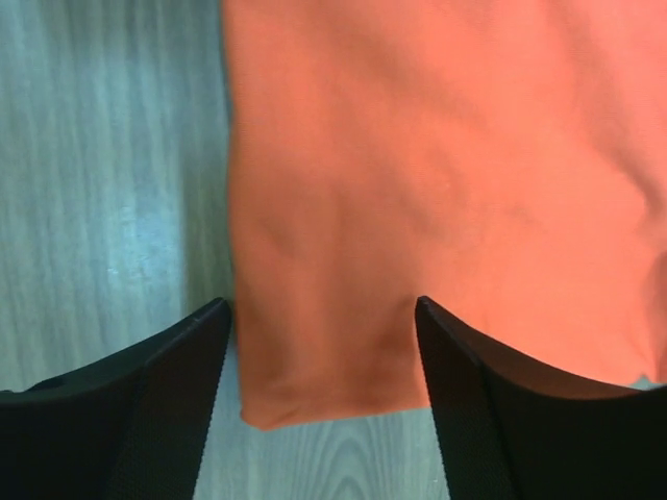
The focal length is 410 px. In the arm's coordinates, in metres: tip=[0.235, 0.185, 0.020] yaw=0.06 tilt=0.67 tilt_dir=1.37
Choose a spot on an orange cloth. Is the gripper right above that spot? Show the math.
Orange cloth: at (462, 153)
Where the gripper would land: (317, 300)
Gap right in the image ~ 0.057 m
Gap up in the image ~ 0.054 m
Image right, in the arm's axes = (cos(yaw), sin(yaw)) = (cos(0.06), sin(0.06)) = (0.998, 0.060)
Image up, in the arm's axes = (-sin(yaw), cos(yaw)) = (-0.060, 0.998)
Move = gap right * image right + gap up * image up = 0.057 * (0.998, 0.060) + 0.054 * (-0.060, 0.998) = (0.054, 0.057) m
New position = tip + move = (0.235, 0.185) + (0.054, 0.057) = (0.289, 0.242) m
Distance to move = sqrt(0.054**2 + 0.057**2) = 0.079 m
Lined up (within 0.02 m)? 0.079 >= 0.02, so no
